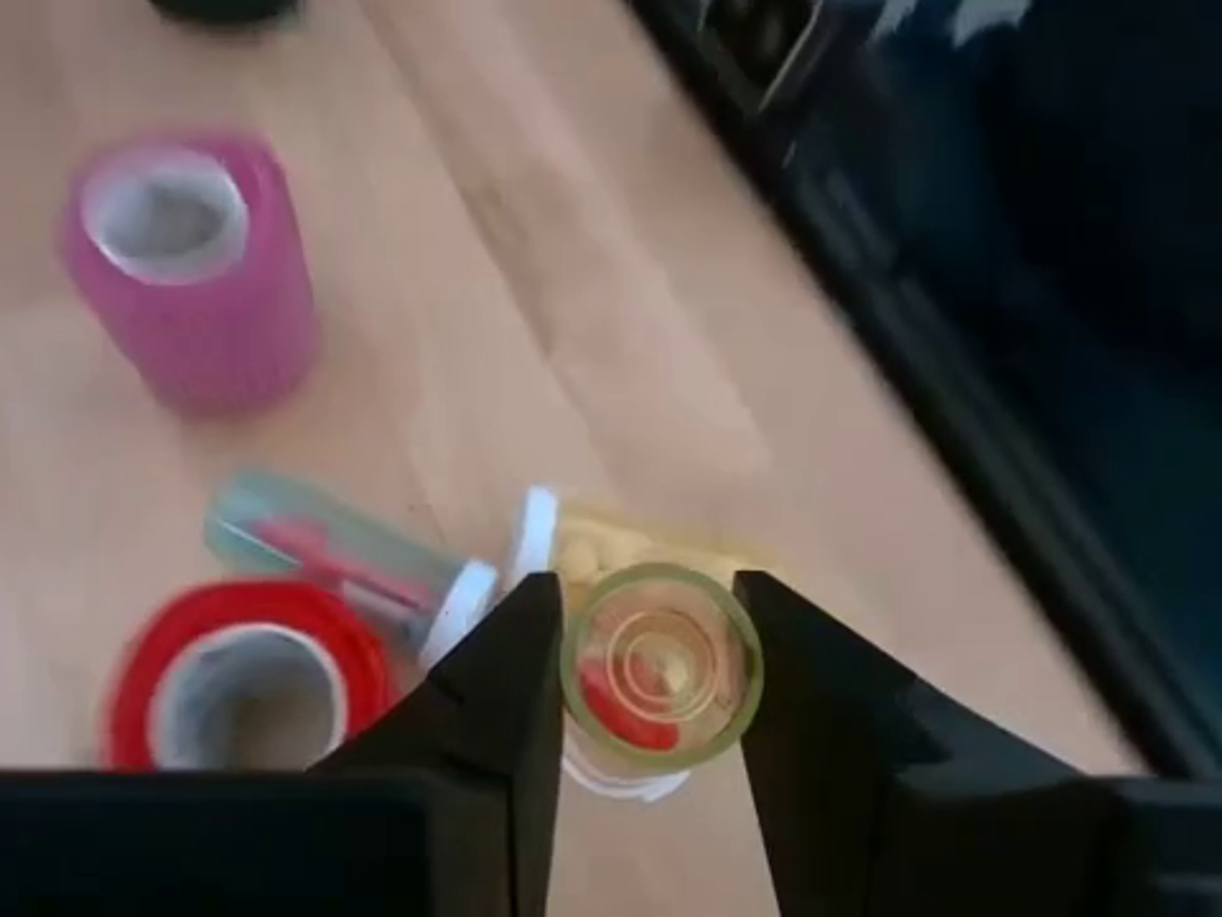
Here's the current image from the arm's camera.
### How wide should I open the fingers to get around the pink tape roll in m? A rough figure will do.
0.05 m.

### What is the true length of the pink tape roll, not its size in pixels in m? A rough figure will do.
0.06 m.

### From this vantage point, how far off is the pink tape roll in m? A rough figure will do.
0.17 m.

